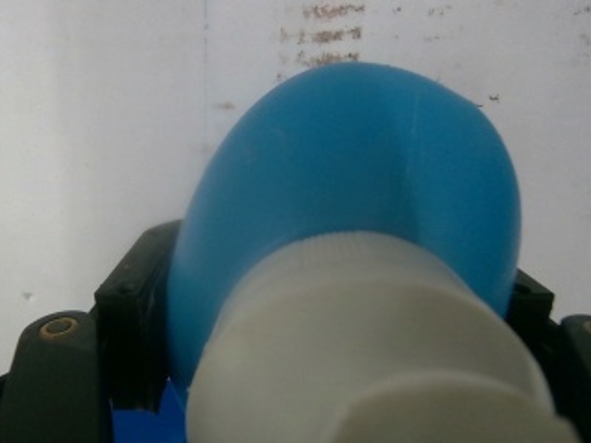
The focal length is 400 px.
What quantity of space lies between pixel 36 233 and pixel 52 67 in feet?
0.302

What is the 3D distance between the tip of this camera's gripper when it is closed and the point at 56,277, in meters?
0.180

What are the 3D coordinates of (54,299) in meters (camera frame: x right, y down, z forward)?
(-0.144, 0.047, 0.225)

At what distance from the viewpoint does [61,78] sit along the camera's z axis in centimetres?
19.1

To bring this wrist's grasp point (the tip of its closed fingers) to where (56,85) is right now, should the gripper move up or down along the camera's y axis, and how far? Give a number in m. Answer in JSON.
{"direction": "up", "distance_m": 0.076}

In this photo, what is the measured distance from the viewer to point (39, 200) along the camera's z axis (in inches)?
8.25

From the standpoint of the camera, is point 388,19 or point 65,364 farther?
point 388,19

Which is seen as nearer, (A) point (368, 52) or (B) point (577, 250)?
(A) point (368, 52)

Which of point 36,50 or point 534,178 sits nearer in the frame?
point 36,50

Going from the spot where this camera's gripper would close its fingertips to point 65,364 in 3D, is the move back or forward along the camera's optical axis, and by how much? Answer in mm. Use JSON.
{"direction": "back", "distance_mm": 48}

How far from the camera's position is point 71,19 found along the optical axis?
181mm

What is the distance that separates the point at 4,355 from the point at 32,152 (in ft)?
0.434

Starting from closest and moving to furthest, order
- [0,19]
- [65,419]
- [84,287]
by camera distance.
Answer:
[65,419], [0,19], [84,287]

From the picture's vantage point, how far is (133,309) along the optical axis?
79mm

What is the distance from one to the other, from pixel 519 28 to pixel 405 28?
5.4cm

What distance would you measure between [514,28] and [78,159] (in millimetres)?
226

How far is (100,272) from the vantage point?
222 millimetres

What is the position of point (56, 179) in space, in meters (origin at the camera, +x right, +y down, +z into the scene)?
(-0.131, -0.023, 0.207)

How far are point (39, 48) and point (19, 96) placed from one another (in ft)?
0.090

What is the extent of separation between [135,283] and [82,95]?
154 millimetres

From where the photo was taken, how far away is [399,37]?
19.5cm

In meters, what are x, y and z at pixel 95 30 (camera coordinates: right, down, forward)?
(-0.097, -0.093, 0.184)

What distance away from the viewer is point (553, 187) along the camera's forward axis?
8.71 inches

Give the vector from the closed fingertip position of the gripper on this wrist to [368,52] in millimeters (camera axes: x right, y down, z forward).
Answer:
(35, -88, 83)

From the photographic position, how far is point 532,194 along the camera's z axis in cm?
22.1

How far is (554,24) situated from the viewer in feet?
0.648

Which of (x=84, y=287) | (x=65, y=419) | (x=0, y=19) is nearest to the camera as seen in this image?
(x=65, y=419)
